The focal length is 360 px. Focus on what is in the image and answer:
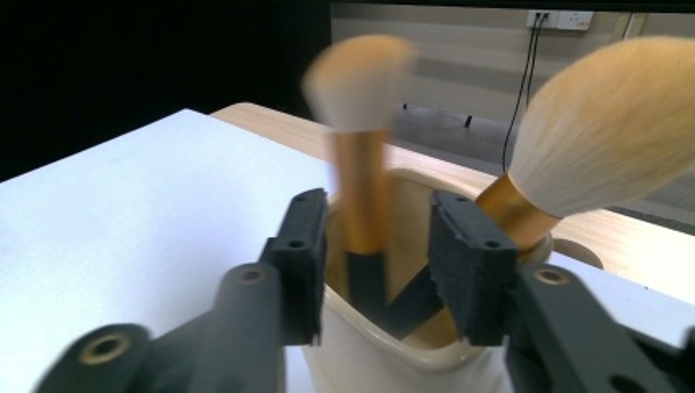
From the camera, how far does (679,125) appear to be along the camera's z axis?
80mm

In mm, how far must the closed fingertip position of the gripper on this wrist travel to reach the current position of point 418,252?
81

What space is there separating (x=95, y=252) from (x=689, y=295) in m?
0.45

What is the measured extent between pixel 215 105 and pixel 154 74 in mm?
257

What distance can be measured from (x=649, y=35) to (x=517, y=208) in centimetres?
125.0

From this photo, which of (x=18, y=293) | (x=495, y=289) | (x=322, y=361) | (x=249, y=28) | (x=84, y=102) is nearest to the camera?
(x=495, y=289)

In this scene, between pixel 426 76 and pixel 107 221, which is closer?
pixel 107 221

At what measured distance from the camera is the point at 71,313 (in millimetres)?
251

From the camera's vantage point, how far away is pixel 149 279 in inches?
10.70

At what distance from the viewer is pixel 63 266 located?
29.2 centimetres

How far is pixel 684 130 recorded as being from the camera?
80 mm

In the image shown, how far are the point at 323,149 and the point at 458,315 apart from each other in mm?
385

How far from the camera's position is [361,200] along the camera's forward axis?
0.13 m

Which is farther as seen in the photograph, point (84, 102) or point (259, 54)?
point (259, 54)

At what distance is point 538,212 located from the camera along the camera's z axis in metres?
0.11

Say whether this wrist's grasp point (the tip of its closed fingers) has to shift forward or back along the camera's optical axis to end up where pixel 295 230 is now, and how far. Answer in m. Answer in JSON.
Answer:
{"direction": "back", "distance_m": 0.028}

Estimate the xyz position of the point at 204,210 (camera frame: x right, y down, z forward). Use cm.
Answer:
(-13.5, 1.4, 33.7)

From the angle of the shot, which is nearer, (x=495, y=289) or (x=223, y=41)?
(x=495, y=289)

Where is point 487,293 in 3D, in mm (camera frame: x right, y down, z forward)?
(29, 21, 74)

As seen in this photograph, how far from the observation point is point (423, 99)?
1511mm

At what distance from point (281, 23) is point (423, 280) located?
4.301ft

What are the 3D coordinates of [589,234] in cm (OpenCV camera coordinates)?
(20.1, 3.3, 29.3)

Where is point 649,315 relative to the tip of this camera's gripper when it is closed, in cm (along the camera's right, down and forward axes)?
(17.4, 6.6, 10.0)

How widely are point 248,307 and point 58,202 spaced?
425 mm

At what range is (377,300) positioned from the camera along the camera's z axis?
5.44 inches

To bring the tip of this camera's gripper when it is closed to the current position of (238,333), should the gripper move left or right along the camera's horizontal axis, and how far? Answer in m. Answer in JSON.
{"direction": "left", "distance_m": 0.026}

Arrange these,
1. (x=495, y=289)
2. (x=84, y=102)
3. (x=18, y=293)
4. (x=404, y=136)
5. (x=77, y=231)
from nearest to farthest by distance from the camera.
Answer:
(x=495, y=289) < (x=18, y=293) < (x=77, y=231) < (x=84, y=102) < (x=404, y=136)
